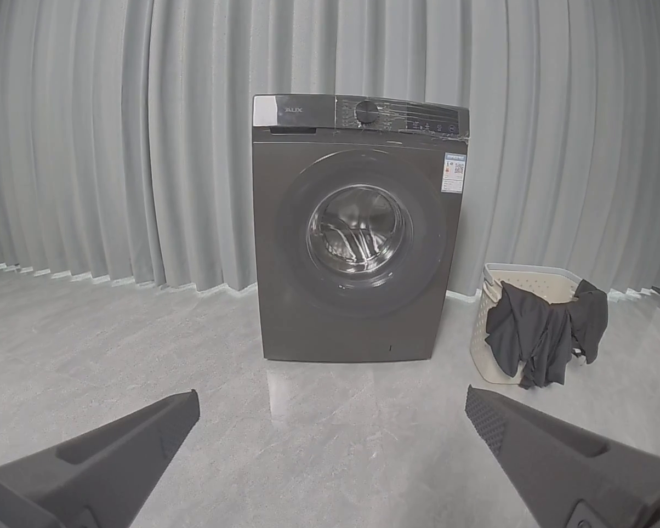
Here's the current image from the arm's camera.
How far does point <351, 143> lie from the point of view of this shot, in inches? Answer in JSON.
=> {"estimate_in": 27.5}
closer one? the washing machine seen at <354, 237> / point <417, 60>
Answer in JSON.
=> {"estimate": "washing machine seen at <354, 237>"}
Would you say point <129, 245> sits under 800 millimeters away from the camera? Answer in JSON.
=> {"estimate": false}
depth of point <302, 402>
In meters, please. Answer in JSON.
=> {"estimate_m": 0.814}
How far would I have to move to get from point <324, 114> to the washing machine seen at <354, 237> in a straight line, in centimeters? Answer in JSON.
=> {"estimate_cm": 37.4}
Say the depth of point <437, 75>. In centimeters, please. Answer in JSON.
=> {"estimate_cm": 107.6}
